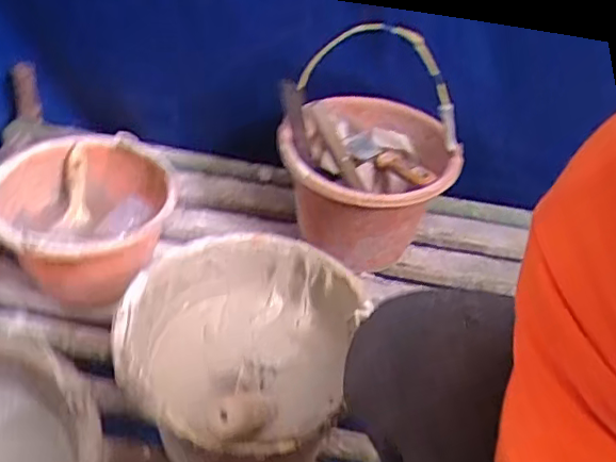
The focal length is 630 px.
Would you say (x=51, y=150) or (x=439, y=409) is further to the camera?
(x=51, y=150)

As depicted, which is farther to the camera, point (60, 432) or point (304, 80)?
point (304, 80)

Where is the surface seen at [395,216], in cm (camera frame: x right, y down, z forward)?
(12.7, -2.1, 91.5)

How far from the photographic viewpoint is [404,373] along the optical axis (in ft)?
1.232

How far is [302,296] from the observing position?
75.0cm

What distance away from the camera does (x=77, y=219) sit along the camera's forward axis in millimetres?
962

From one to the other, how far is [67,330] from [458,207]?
0.700m

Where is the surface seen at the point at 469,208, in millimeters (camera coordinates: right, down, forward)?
(303, -43, 1189)

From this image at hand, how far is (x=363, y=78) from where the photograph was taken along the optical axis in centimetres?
100.7

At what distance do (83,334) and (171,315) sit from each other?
0.215 meters

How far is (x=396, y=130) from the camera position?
3.392ft

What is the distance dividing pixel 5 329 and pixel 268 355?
1.295 feet

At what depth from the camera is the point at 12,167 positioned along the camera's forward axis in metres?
0.921

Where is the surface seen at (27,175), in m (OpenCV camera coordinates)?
(-0.412, -0.082, 0.929)

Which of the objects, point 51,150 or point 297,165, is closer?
point 297,165

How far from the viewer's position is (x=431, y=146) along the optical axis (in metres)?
1.030

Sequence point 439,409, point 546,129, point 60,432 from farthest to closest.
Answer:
point 546,129
point 60,432
point 439,409

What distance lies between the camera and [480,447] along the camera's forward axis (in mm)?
376

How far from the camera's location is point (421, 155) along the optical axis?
40.09 inches

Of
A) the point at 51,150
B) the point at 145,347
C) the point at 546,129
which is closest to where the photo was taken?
the point at 145,347

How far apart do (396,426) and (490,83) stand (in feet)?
2.268

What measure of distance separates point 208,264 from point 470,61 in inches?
18.41

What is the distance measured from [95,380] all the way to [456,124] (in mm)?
602
